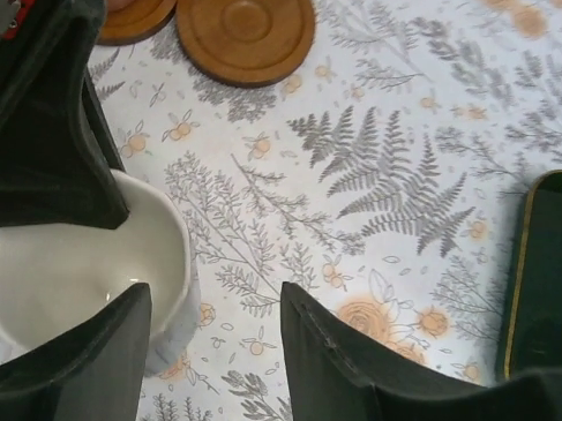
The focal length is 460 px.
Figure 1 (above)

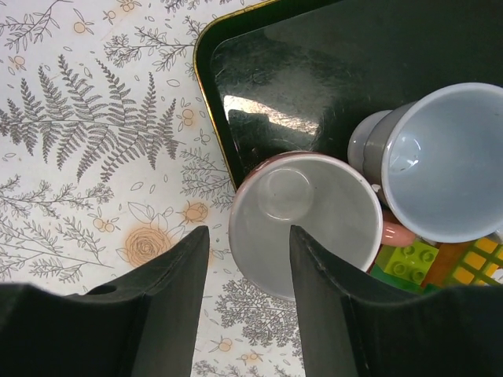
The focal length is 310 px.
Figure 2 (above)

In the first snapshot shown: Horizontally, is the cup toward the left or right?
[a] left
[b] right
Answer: a
